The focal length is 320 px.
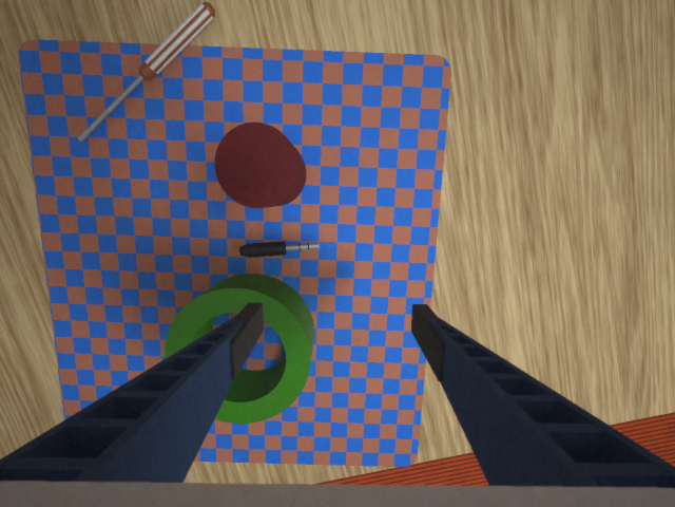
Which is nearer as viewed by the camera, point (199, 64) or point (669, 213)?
point (199, 64)

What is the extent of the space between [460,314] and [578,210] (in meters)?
0.136

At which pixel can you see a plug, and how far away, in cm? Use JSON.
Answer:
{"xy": [274, 248], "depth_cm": 26.9}

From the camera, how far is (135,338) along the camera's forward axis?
0.968 ft

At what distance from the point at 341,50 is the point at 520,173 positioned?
0.182 meters

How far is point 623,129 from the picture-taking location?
0.869 feet

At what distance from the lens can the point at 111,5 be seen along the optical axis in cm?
24.8

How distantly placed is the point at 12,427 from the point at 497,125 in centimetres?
53.5

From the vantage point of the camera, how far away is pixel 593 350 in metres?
0.299

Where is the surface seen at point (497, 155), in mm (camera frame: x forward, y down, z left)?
(268, -83, -136)

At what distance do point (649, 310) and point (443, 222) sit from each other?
21.2 centimetres

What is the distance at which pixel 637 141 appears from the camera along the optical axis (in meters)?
0.266

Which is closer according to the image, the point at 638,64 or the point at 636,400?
the point at 638,64

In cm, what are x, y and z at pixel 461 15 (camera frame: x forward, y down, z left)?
(25.0, -18.8, -9.8)

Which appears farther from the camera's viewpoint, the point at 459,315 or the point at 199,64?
the point at 459,315

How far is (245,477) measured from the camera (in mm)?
322

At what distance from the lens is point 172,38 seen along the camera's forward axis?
24.2 centimetres

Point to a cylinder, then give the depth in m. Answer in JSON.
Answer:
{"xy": [259, 166], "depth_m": 0.211}

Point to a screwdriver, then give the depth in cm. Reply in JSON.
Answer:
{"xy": [162, 56], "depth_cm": 24.4}

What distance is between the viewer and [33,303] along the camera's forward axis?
0.950 feet
